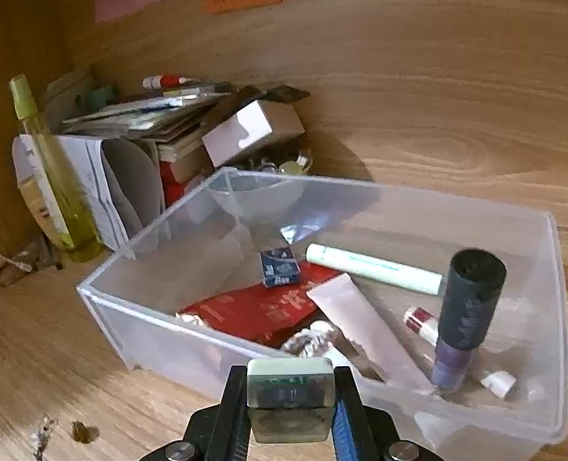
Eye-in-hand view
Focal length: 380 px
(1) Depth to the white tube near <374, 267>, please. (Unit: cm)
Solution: 27.4 cm
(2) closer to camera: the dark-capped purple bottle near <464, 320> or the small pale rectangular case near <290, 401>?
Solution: the small pale rectangular case
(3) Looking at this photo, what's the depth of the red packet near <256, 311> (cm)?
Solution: 25.3 cm
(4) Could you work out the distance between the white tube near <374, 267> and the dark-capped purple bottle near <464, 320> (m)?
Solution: 0.122 m
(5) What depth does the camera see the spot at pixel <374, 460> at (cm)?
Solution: 7.1 cm
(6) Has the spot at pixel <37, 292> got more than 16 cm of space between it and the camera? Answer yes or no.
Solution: yes
